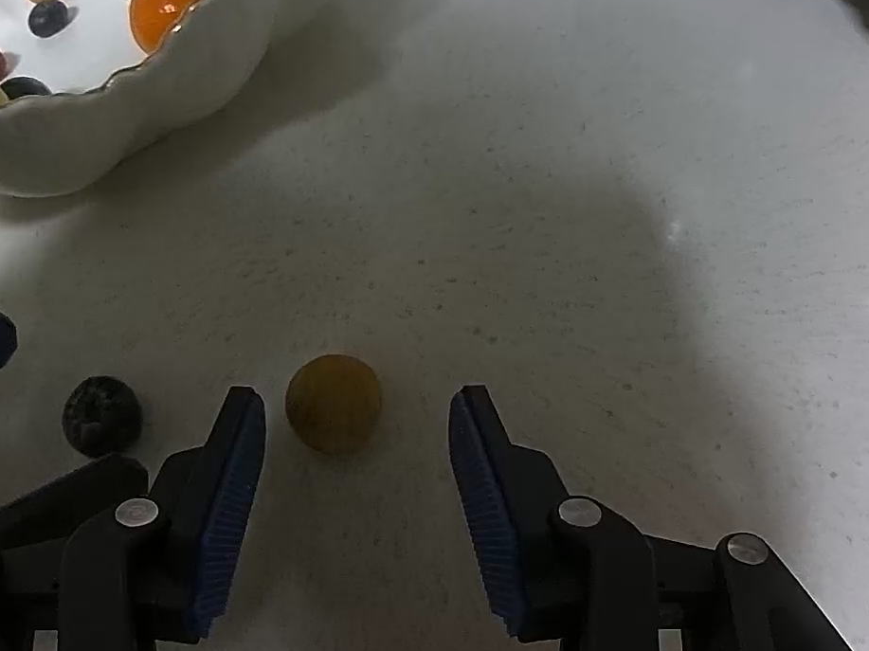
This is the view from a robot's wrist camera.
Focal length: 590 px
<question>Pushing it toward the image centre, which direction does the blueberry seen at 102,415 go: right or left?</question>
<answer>right</answer>
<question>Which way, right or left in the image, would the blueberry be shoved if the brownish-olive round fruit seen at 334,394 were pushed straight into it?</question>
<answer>left</answer>
